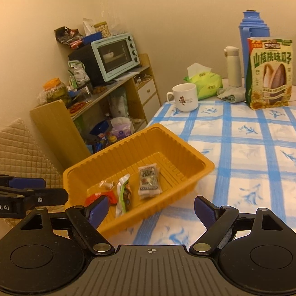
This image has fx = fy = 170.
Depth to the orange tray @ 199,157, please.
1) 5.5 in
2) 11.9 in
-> 2)
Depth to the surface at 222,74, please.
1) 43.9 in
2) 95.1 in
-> 1)
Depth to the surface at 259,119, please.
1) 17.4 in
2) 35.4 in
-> 1)
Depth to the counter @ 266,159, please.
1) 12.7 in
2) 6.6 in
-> 1)
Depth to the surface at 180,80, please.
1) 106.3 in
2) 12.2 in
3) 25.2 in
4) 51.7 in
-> 4)
